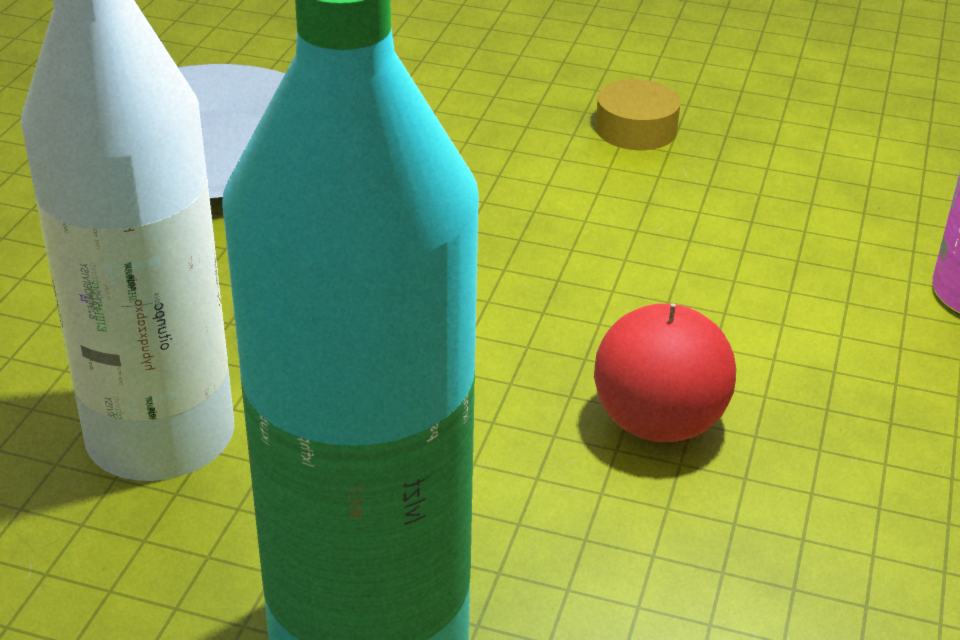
more distant: the cylinder near (x=637, y=114) or the bottle near (x=356, y=340) = cylinder
more distant: point (x=649, y=209) or point (x=282, y=450) = point (x=649, y=209)
more distant: point (x=695, y=562) or point (x=56, y=338) = point (x=56, y=338)
more distant: point (x=826, y=269) or point (x=132, y=418) = point (x=826, y=269)
point (x=291, y=461) z-depth (m) = 0.53
distance from the bottle near (x=356, y=340) to point (x=132, y=418) (m) = 0.25
